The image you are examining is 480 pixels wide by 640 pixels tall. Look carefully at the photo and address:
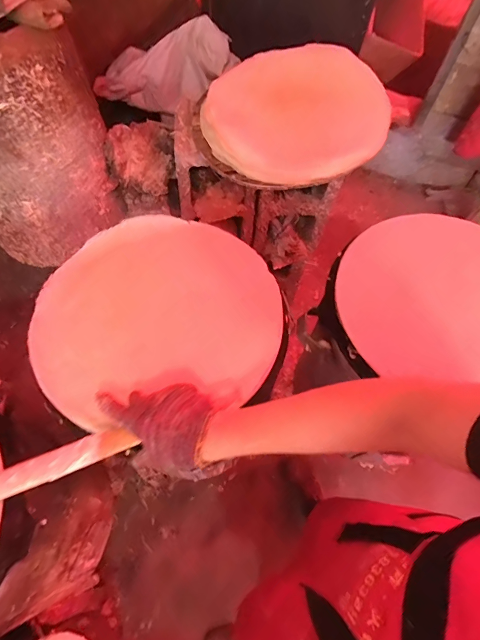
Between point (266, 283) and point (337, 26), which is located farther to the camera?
point (337, 26)

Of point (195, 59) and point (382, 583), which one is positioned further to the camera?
point (195, 59)

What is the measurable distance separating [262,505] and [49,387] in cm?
87.2

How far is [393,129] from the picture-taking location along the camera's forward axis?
1693mm

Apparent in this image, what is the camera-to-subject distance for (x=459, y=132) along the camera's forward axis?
5.149 ft

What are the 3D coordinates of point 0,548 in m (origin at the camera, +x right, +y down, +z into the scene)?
(-0.284, 0.271, 0.455)

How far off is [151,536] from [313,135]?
1.158m

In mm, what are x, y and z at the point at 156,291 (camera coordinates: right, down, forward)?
(-137, -46, 632)

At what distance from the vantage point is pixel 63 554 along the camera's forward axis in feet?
2.110

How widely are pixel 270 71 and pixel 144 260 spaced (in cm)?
52.8

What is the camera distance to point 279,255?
1079 millimetres

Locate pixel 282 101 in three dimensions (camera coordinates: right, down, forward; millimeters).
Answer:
(91, -469, 821)

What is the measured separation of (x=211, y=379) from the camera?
1.760 feet

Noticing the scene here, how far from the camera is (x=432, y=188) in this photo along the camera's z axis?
1.782m

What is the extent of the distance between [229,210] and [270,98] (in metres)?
0.260

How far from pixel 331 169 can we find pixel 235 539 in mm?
1070

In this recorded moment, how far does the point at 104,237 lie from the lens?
0.661 m

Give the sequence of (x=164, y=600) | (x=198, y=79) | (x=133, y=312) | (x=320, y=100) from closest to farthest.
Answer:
(x=133, y=312)
(x=320, y=100)
(x=164, y=600)
(x=198, y=79)

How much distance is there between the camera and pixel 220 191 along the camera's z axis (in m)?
0.959

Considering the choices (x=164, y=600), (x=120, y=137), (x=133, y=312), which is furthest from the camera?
(x=164, y=600)

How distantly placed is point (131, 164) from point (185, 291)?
0.438m

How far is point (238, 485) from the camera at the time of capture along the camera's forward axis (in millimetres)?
1192

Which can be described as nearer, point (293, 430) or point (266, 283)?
point (293, 430)
